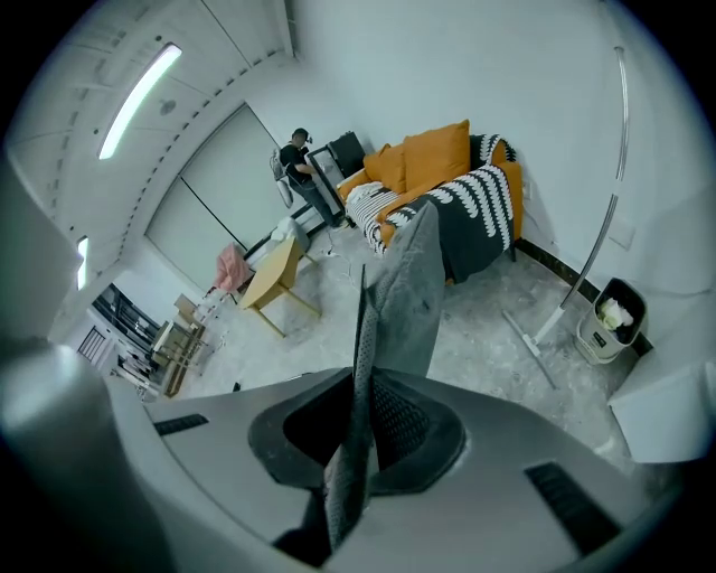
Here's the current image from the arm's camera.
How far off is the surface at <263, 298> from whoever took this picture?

106.8 cm.

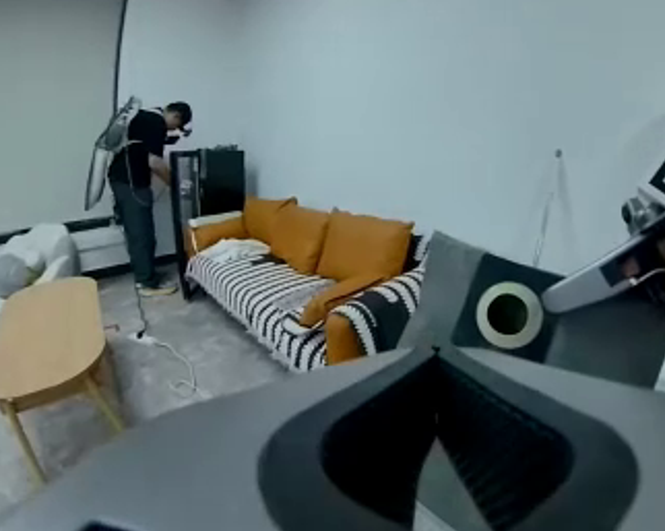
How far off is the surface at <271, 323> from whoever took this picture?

139.0 cm.

